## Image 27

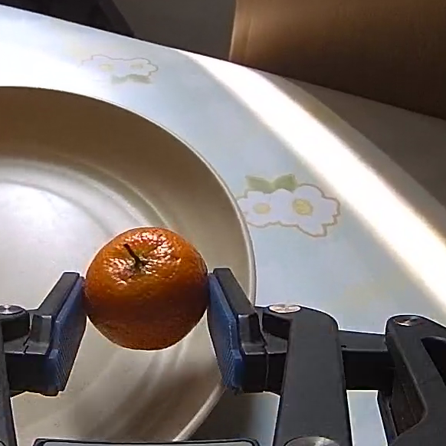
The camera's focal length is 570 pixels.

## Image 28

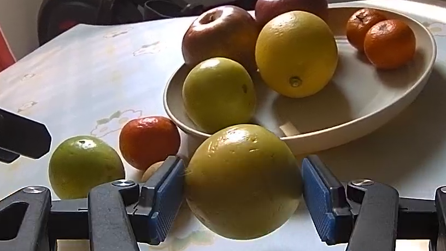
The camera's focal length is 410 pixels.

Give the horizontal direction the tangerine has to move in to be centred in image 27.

right

